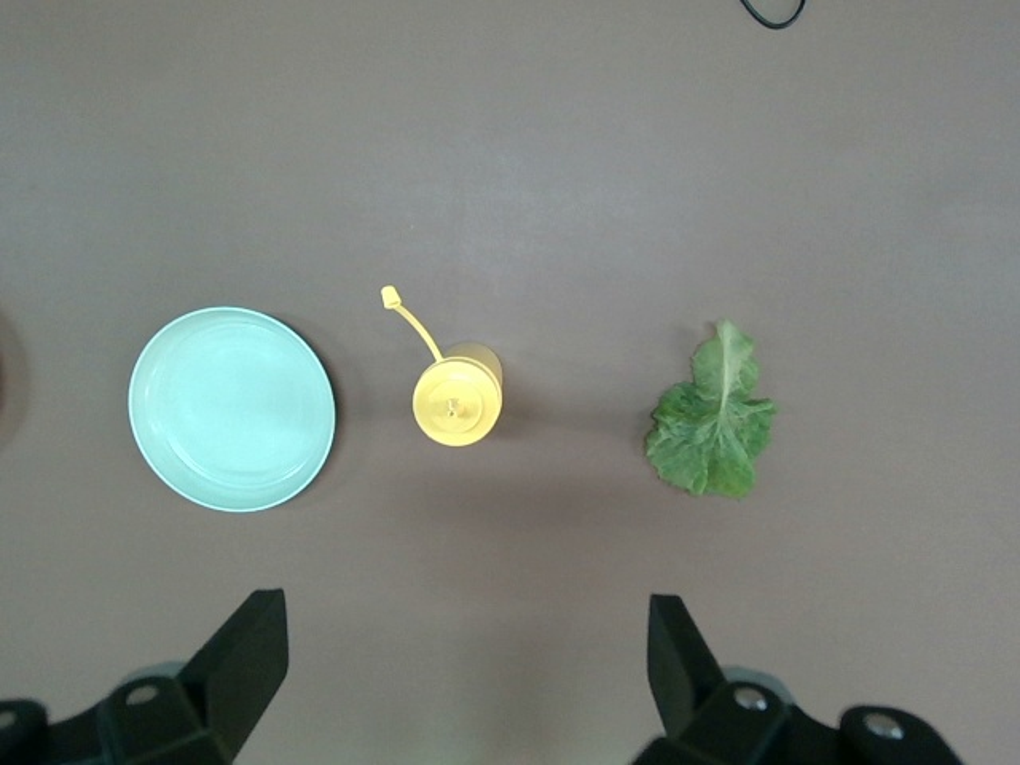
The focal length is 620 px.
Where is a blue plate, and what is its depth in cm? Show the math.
Pixel: (231, 410)
Opposite edges: (129, 409), (333, 409)
Span in the image = 333 - 129 = 204 px
True span ≈ 19.6 cm
Depth = focal length · true span / span in the image = 620 · 19.6 / 204 = 59.6 cm
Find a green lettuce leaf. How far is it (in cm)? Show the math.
Pixel: (706, 439)
Opposite edges: (688, 491), (742, 336)
Span in the image = √((742 - 688)² + (491 - 336)²) = 164 px
True span ≈ 15.7 cm
Depth = focal length · true span / span in the image = 620 · 15.7 / 164 = 59.4 cm
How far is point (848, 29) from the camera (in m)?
0.544
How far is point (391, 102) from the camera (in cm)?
56.1
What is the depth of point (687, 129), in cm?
55.9
